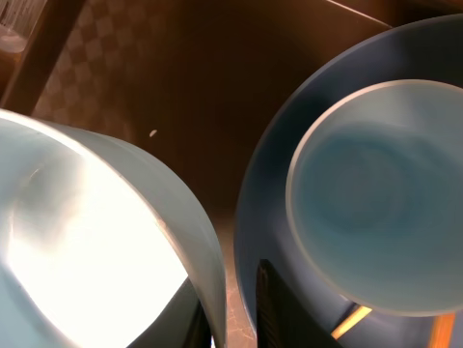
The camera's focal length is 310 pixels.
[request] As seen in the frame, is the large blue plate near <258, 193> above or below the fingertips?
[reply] above
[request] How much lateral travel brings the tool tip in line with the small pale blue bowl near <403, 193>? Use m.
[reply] 0.098 m right
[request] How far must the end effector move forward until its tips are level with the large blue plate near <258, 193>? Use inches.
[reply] 2.7 in
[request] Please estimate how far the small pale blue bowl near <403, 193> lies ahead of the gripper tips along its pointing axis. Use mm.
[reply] 81 mm
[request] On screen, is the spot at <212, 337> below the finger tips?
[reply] yes
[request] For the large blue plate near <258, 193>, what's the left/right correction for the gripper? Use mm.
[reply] 16 mm right
